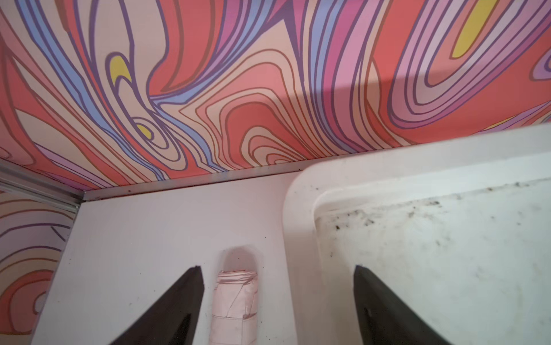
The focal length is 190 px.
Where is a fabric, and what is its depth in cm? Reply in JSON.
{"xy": [236, 291], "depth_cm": 27.9}
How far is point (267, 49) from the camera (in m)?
0.237
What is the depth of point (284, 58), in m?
0.248
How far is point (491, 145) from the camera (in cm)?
8.9
